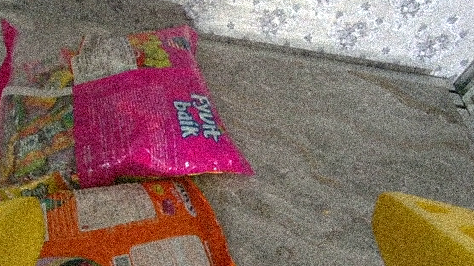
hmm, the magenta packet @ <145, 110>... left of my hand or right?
left

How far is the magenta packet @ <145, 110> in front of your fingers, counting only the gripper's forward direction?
206mm

